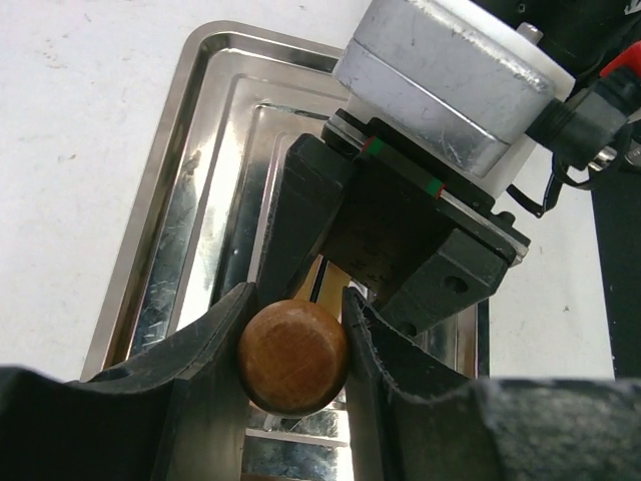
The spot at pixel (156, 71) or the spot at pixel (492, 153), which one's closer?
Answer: The spot at pixel (492, 153)
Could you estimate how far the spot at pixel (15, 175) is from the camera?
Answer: 289 millimetres
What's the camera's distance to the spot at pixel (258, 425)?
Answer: 270 millimetres
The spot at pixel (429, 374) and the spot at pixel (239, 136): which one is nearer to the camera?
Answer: The spot at pixel (429, 374)
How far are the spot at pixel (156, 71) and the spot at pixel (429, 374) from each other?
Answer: 340 millimetres
